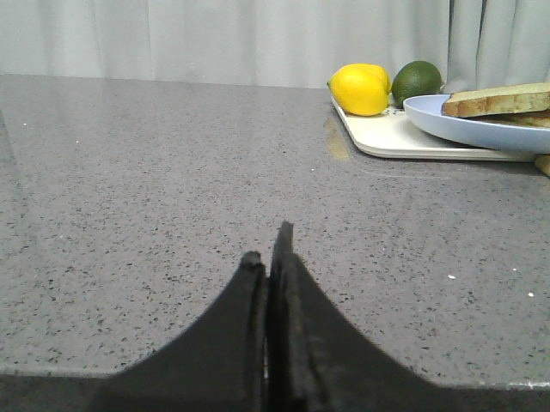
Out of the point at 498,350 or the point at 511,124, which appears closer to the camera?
the point at 498,350

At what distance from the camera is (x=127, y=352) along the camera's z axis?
0.644ft

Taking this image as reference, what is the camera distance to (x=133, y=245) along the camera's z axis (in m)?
0.278

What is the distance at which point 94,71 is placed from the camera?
755 mm

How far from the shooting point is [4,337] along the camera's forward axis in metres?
0.202

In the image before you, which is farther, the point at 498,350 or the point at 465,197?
the point at 465,197

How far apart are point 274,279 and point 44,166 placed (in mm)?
360

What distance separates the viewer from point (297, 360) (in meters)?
0.065

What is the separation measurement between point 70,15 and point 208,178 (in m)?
0.519

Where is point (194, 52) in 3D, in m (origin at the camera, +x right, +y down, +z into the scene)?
(-0.141, -0.234, 0.737)

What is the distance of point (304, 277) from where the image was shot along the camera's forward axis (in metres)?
0.092

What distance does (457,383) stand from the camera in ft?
0.615

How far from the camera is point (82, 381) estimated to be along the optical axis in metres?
0.184

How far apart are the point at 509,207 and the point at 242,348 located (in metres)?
0.346

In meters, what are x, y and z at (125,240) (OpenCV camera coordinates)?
(-0.101, 0.036, 0.283)

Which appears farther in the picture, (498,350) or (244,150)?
(244,150)

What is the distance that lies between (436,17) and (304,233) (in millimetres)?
568

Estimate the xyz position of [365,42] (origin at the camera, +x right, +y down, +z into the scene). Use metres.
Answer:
(0.155, -0.250, 0.733)

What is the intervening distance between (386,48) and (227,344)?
0.751m

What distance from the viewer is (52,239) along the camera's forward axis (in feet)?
0.923

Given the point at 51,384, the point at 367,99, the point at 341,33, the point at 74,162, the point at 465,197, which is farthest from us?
the point at 341,33

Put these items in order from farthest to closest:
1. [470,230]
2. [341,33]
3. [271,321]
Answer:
[341,33]
[470,230]
[271,321]

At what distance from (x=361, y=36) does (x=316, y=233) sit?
53.2 cm
